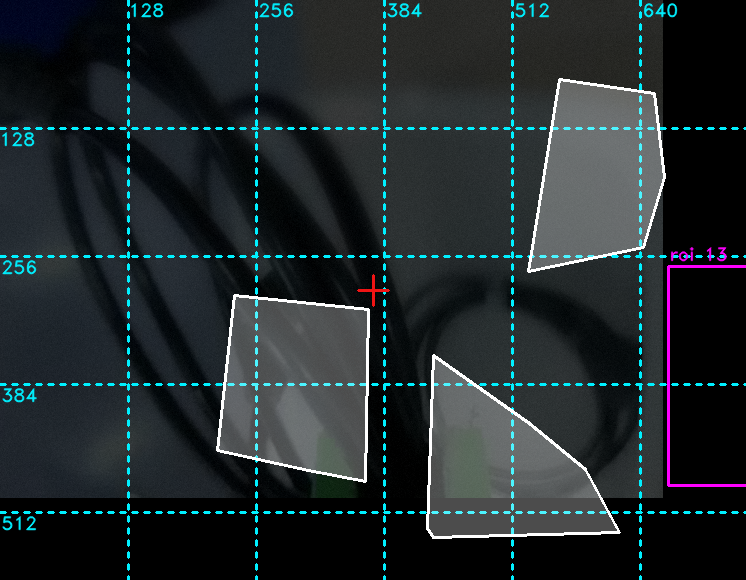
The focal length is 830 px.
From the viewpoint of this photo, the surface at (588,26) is 39 cm away.
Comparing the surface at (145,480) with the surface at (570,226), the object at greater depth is the surface at (145,480).
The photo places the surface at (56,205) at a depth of 225 cm.
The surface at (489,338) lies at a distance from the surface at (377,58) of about 18 cm.
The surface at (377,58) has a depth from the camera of 46 cm.
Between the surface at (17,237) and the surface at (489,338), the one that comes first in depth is the surface at (489,338).
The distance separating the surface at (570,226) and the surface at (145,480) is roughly 239 cm.
